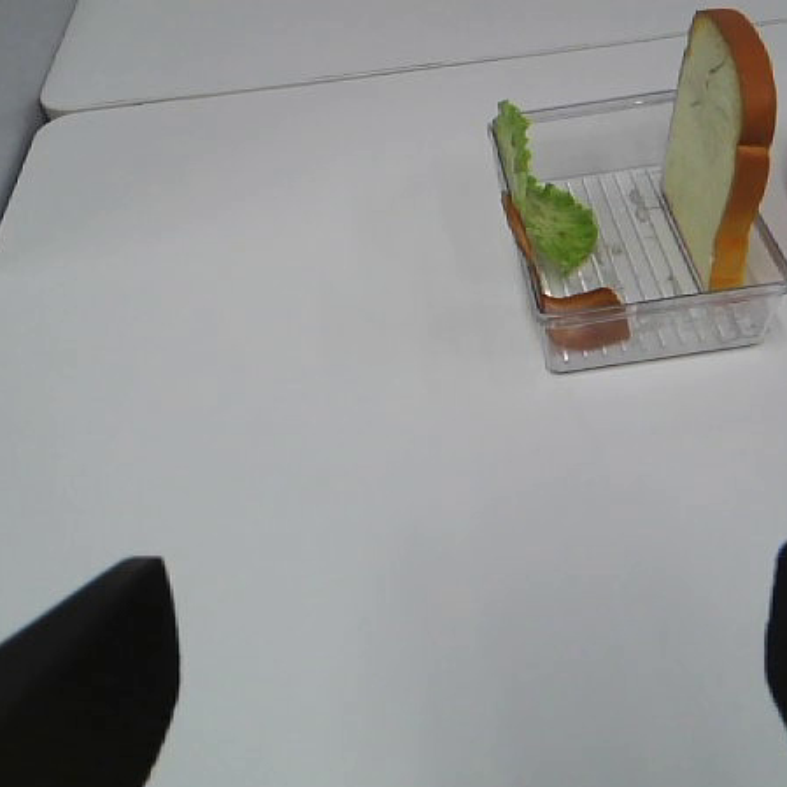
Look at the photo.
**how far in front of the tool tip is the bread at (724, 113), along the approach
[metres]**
Measured along the approach axis, the fingertips are short of the bread at (724, 113) by 0.361 m.

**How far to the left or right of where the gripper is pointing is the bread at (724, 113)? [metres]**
I need to move sideways to line up with the bread at (724, 113), and the move is 0.137 m right.

